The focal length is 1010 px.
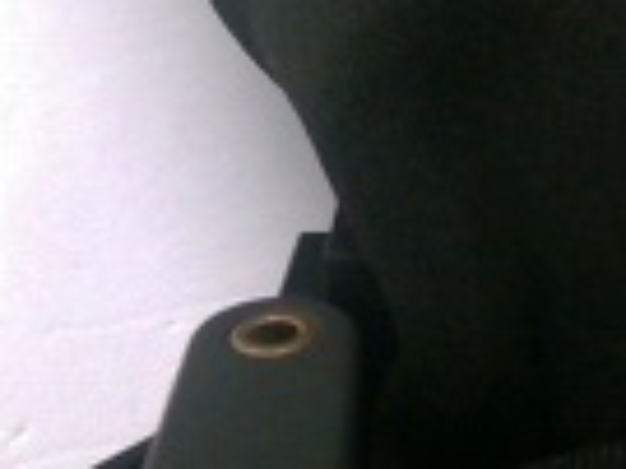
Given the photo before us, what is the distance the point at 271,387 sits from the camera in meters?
0.074

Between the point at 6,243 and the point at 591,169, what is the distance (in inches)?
2.99

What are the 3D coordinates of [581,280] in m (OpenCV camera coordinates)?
(0.019, 0.003, 0.068)

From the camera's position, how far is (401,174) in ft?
0.237

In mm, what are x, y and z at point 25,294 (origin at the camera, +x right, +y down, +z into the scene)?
(-31, 7, 119)

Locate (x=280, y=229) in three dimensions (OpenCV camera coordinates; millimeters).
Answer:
(-3, -1, 117)

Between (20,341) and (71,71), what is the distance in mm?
32

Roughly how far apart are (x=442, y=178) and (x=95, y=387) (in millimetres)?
59

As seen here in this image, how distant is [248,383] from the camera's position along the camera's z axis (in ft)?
0.246

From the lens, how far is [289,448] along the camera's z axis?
0.223ft

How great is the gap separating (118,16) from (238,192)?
27mm

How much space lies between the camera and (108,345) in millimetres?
117

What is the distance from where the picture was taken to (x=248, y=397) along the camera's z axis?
74 millimetres

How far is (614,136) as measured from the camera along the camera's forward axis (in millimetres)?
65

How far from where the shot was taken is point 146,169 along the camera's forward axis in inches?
4.76

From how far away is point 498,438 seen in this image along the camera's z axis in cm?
7.4
